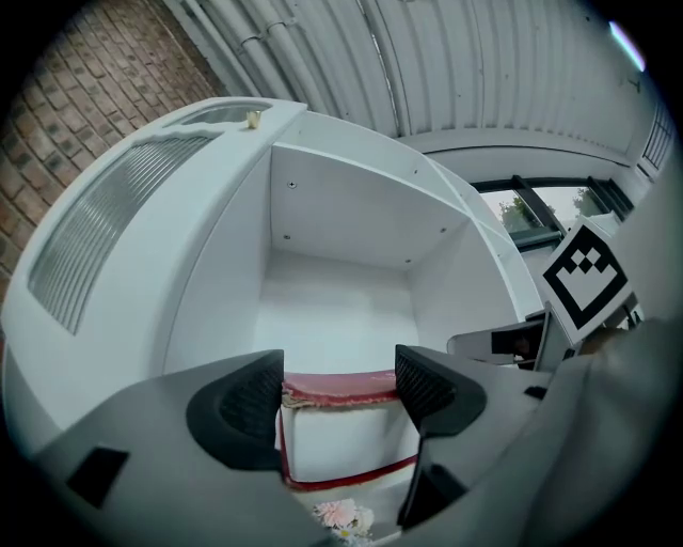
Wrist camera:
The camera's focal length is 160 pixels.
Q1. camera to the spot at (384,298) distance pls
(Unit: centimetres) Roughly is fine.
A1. Roughly 42 centimetres

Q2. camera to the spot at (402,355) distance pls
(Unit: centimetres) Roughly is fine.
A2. Roughly 8 centimetres

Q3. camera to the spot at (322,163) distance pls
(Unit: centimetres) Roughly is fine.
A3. Roughly 21 centimetres

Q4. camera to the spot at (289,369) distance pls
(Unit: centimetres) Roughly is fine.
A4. Roughly 28 centimetres

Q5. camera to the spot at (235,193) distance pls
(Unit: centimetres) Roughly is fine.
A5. Roughly 12 centimetres

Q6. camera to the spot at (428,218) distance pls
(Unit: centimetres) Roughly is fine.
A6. Roughly 30 centimetres

